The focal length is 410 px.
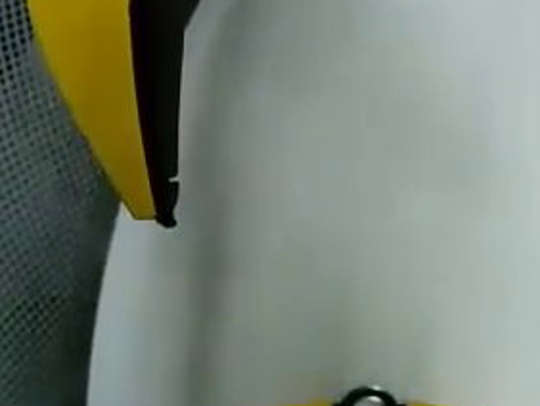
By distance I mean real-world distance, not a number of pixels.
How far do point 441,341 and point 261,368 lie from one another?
0.193 ft

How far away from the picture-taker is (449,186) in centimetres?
12.8

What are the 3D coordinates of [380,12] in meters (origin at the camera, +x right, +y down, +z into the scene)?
(0.043, -0.081, 0.153)

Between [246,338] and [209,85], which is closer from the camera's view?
[246,338]

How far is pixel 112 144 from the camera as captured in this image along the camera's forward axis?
0.183ft

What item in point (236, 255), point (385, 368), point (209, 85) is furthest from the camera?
point (209, 85)

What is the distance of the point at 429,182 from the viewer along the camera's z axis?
5.10 inches

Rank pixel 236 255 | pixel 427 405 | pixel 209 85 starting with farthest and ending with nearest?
pixel 209 85 → pixel 236 255 → pixel 427 405

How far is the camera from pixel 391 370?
11.6cm

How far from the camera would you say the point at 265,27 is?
16.1cm

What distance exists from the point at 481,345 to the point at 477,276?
0.02 meters

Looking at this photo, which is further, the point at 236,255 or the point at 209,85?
the point at 209,85

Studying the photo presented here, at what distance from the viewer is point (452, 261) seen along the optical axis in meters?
0.12

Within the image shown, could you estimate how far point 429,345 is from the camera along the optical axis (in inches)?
4.54

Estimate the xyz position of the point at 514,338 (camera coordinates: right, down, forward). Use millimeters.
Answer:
(78, 44, 109)

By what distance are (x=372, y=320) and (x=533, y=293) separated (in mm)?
56

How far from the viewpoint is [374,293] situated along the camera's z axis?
12.4 cm

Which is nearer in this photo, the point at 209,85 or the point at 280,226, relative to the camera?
the point at 280,226

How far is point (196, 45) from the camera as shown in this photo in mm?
166

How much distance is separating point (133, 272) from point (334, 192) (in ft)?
0.26

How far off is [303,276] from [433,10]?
122mm

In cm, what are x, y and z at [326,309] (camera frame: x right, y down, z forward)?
(1.7, 3.4, 12.6)
